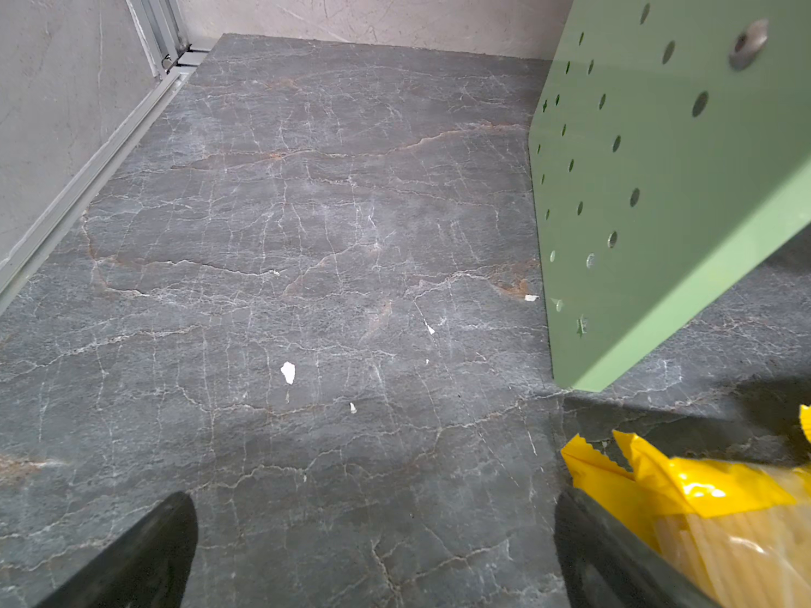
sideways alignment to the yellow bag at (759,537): Right 9.2 centimetres
